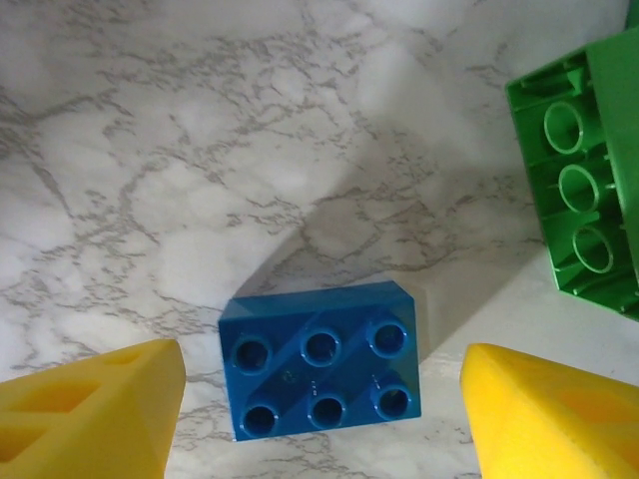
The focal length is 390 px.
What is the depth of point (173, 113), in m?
0.10
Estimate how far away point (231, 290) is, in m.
0.11
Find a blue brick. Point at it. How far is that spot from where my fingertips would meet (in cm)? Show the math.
Where the fingertips would meet: pixel (322, 359), depth ≈ 9.5 cm
Blue brick: pixel (319, 374), depth ≈ 9.3 cm
Ahead = object depth − fingertip depth = 9.3 − 9.5 = -0.2 cm
Right of the fingertips ≈ -0.1 cm
Down from the fingertips ≈ 0.3 cm
Distance = √(ahead² + right² + down²) = √((-0.2)² + (-0.1)² + 0.3²) = 0.4 cm
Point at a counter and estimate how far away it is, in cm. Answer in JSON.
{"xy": [151, 150], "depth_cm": 10.4}
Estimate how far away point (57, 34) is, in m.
0.10
